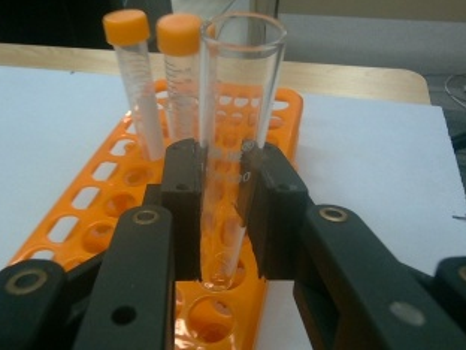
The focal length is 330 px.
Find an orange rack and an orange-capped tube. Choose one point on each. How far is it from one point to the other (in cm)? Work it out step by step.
Orange rack: at (217, 316), depth ≈ 13.3 cm
Orange-capped tube: at (126, 23), depth ≈ 15.5 cm
Gap in the image plane ≈ 13.7 cm
Depth gap = 15.5 − 13.3 = 2.2 cm
Total distance = √(gap in the image plane² + depth gap²) = √(13.7² + 2.2²) = 13.9 cm
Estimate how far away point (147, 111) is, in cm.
18.5
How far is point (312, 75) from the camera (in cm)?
38.0
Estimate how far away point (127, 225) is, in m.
0.07
